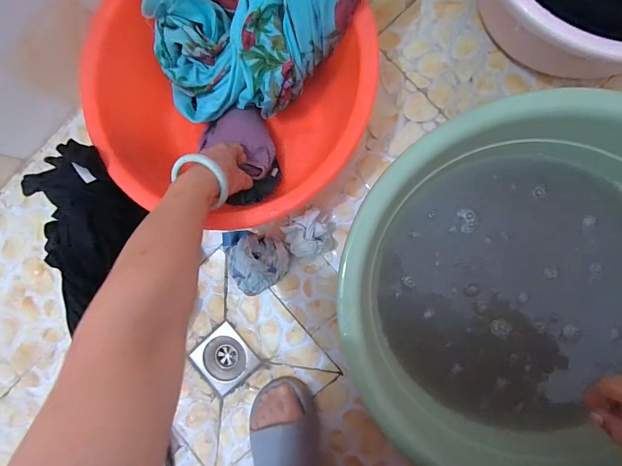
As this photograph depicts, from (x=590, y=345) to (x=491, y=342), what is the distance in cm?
11.7

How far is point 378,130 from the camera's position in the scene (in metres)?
0.523

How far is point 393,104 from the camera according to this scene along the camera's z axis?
521 millimetres

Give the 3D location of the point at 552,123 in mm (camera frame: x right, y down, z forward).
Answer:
(273, -124, 366)

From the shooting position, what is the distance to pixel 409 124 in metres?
0.517

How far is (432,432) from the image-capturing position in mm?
385

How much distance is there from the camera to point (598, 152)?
38.6 cm

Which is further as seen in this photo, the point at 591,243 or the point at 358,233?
the point at 591,243

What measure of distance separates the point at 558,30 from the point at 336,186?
323mm

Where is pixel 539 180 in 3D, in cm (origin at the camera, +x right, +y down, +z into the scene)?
(29.3, -6.7, 41.5)

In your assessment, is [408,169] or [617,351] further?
[617,351]

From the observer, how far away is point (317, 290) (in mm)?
548

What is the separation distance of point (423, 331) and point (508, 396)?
0.134m

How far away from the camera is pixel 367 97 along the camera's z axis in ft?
1.301

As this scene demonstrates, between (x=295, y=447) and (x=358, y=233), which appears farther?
(x=295, y=447)

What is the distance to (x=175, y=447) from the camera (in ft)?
1.831

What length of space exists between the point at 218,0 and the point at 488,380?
663mm

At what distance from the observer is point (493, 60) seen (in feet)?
1.621

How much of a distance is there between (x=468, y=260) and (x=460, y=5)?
39.6 cm

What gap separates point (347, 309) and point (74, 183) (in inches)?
15.04

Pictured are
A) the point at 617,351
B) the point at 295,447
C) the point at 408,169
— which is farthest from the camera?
the point at 295,447

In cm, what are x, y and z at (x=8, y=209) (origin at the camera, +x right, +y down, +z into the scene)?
(-56.7, -4.5, 60.7)

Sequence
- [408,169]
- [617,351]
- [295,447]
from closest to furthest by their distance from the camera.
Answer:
[408,169], [617,351], [295,447]
